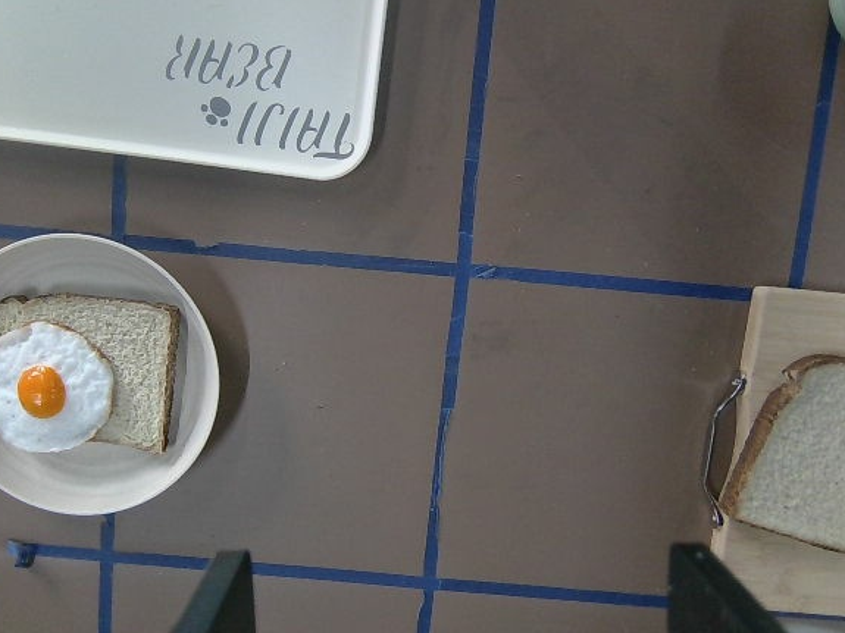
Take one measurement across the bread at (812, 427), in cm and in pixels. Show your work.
Physical span ≈ 13.1 cm
Endpoints: (793, 536), (826, 354)
Span in the image = √((826 - 793)² + (536 - 354)²) = 185 px
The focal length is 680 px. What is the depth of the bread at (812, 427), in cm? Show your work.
Distance = focal length · physical span / span in the image = 680 · 13.1 / 185 = 48.2 cm
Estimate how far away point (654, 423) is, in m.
0.50
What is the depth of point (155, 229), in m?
0.48
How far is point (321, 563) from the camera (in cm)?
51.7
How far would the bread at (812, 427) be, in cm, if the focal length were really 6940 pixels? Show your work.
Distance = focal length · physical span / span in the image = 6940 · 13.1 / 185 = 491.4 cm
